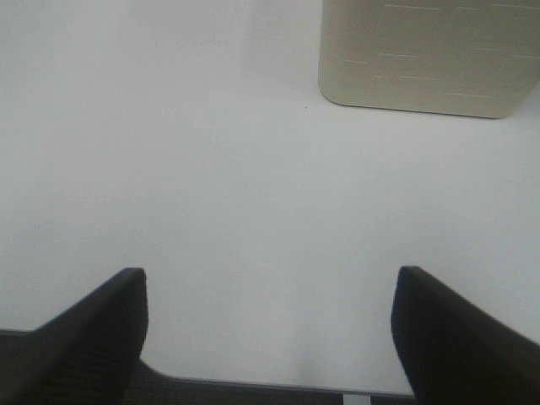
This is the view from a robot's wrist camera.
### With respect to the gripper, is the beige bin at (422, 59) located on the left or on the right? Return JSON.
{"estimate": "right"}

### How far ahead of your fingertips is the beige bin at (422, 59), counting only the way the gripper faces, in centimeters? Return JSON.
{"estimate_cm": 30.2}

